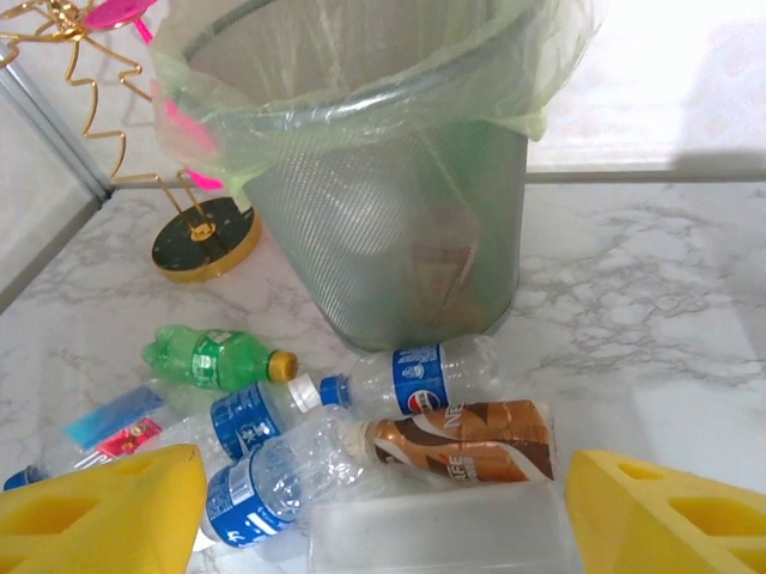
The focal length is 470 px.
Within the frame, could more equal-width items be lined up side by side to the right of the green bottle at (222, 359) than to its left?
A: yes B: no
A
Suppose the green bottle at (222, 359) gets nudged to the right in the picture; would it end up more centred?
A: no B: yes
B
